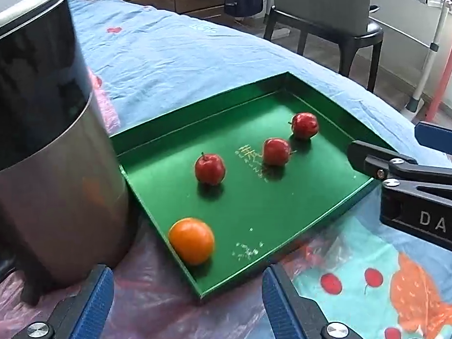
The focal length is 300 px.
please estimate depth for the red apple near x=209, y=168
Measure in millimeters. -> approximately 308 millimeters
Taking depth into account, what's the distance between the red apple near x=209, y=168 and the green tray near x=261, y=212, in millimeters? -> approximately 70 millimeters
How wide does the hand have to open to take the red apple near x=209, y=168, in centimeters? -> approximately 3.2 centimeters
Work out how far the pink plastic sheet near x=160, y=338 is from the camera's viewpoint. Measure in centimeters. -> approximately 22.9 centimeters
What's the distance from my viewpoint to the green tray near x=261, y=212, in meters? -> approximately 0.302 meters
